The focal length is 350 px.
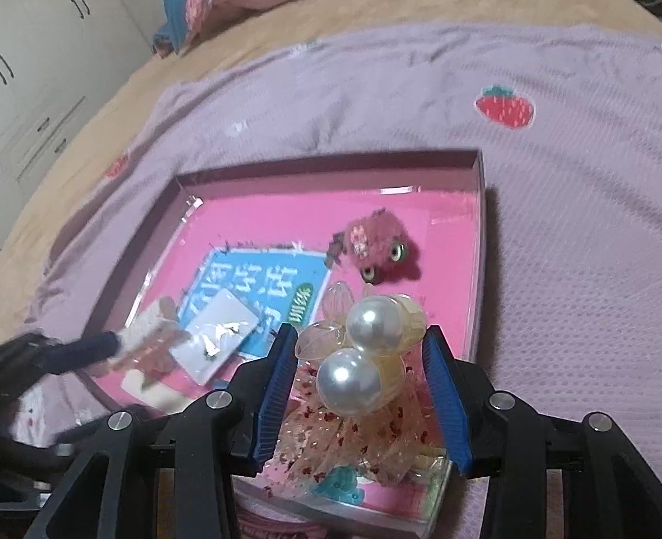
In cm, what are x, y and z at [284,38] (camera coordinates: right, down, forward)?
(-10.9, -48.8, 61.2)

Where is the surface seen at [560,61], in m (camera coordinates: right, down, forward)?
(0.255, -0.233, 0.270)

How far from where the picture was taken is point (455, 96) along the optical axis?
286 mm

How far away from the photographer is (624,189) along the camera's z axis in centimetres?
17.0

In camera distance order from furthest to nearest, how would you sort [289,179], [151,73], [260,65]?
[151,73] → [260,65] → [289,179]

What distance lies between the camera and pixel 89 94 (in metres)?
1.748

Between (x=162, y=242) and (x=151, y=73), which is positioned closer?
(x=162, y=242)

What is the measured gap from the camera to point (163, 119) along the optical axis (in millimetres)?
500

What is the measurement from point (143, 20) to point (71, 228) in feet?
8.530

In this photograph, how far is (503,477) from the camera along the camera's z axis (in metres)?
0.052

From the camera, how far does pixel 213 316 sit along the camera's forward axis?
0.233m

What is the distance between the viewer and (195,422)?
7.0cm

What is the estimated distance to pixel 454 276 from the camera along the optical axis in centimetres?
20.0

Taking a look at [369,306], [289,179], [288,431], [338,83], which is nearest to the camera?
[369,306]

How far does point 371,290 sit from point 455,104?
0.201m

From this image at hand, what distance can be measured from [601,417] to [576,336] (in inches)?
4.19

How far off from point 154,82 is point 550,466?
130.3 cm

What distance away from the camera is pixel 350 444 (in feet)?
0.442

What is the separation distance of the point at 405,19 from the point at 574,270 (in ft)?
1.753

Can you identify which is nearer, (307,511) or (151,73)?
(307,511)

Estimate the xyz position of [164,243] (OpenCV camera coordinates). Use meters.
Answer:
(-0.172, -0.025, 0.326)

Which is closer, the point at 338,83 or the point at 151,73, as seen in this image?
the point at 338,83

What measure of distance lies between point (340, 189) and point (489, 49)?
27.5 centimetres
